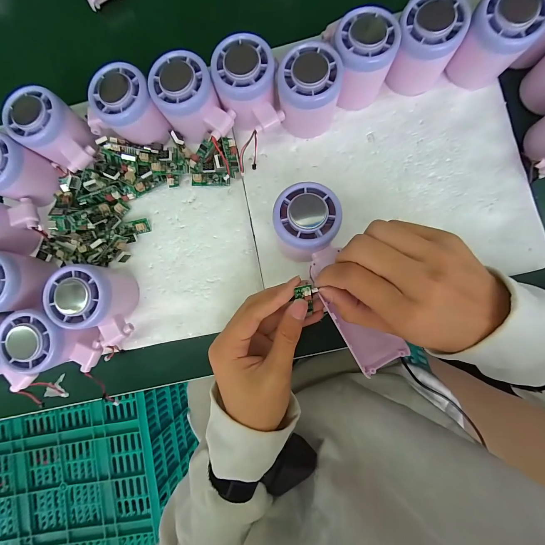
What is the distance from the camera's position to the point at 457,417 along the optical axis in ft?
1.19

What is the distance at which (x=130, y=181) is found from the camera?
270 mm

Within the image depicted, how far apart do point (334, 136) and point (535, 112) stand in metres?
0.19

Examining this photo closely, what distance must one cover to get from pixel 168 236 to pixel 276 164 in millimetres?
137

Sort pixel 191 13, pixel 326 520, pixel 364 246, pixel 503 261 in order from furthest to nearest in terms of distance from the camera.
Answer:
pixel 191 13 → pixel 503 261 → pixel 326 520 → pixel 364 246

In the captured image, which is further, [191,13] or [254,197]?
[191,13]

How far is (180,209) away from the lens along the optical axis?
0.28 metres

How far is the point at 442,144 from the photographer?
26.0 centimetres

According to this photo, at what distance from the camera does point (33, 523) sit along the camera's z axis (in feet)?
2.01

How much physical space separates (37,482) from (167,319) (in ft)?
2.42

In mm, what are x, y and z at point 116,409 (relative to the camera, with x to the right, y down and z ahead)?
(-374, 329, 624)

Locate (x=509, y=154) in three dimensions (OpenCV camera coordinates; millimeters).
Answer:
(233, -117, 257)

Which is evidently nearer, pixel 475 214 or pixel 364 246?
pixel 364 246

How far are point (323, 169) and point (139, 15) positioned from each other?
0.33 m

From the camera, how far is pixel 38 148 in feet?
0.83

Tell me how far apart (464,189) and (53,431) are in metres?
0.93

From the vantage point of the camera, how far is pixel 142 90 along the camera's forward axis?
23.1cm

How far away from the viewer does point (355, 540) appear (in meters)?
0.18

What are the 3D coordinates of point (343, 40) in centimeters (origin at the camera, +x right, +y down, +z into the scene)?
(6.1, -20.0, 22.5)

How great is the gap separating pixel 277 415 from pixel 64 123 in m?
0.33

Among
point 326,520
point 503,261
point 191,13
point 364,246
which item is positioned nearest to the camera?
point 364,246

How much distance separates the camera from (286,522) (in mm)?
244

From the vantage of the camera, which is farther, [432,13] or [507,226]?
[507,226]
